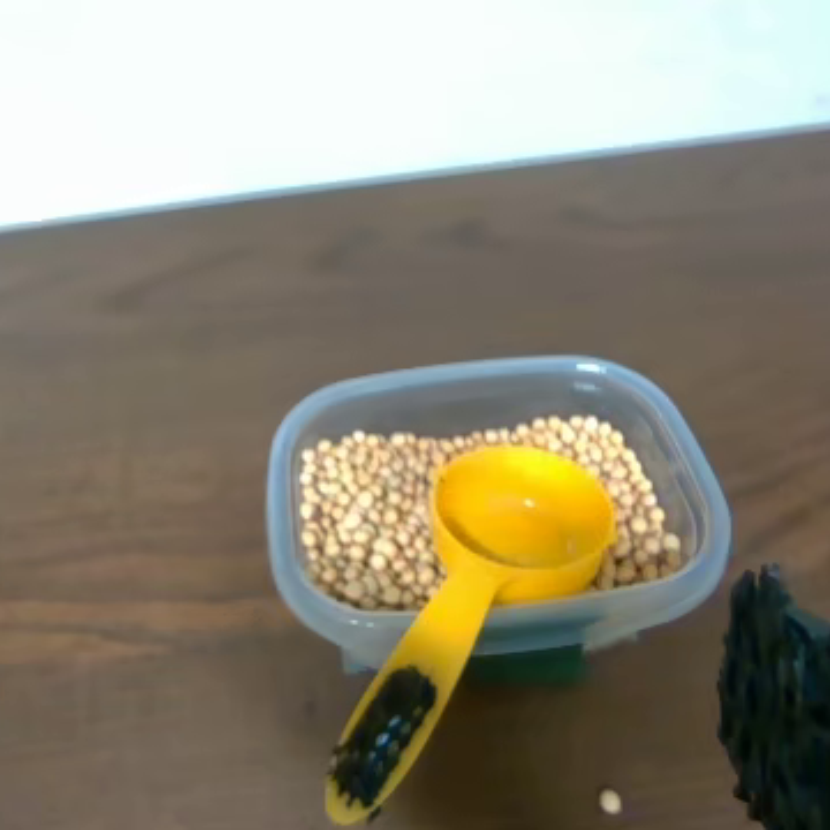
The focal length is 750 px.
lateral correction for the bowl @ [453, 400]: right
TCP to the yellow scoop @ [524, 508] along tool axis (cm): 17.1
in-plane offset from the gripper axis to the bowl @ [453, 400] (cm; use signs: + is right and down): [5.0, 5.5]
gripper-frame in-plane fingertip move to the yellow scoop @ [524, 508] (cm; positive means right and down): [7.3, 8.0]
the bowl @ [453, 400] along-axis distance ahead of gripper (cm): 21.7
